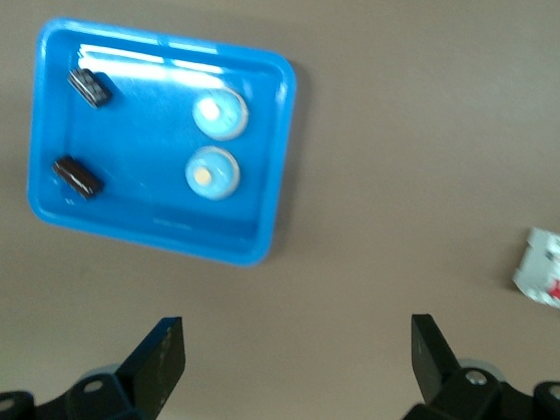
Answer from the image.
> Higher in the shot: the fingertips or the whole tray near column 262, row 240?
The whole tray near column 262, row 240 is higher in the shot.
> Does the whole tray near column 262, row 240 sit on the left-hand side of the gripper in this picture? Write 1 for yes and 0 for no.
1
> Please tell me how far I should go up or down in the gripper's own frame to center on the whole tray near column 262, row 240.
It's 4.8 cm down in the gripper's frame.
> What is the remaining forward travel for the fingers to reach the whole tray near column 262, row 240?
30.7 cm along the approach axis.
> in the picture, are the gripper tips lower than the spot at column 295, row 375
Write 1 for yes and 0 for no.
0.
